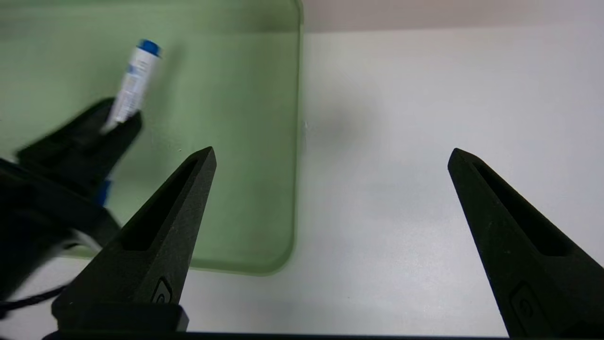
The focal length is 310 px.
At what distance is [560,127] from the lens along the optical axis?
0.25 meters

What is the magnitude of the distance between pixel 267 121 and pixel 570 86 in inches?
10.23

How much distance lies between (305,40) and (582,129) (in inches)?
9.77

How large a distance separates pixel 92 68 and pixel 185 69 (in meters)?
0.11

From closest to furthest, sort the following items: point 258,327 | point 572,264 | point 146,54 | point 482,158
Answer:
1. point 572,264
2. point 146,54
3. point 482,158
4. point 258,327

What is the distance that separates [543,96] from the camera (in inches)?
10.07

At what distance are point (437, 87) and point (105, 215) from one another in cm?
26.8

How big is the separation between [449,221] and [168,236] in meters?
0.25

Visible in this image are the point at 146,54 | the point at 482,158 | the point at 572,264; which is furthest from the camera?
the point at 482,158

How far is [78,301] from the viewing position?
0.199 feet

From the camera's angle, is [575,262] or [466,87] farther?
[466,87]

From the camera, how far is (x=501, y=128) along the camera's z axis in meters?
0.26

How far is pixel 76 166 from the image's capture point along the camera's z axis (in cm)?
19.2

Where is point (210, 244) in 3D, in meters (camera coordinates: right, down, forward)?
(-0.092, 0.071, 0.298)

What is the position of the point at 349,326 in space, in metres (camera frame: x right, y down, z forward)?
(0.042, 0.142, 0.280)

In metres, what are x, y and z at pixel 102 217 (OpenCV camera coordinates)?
(-0.114, 0.026, 0.172)

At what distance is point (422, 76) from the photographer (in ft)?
0.89

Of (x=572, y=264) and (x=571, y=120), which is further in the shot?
(x=571, y=120)

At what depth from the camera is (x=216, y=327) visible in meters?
0.30

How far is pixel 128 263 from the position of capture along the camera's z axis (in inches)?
2.72

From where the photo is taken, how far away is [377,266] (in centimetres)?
27.6

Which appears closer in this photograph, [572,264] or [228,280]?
[572,264]

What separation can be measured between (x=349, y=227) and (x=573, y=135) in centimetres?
20.1
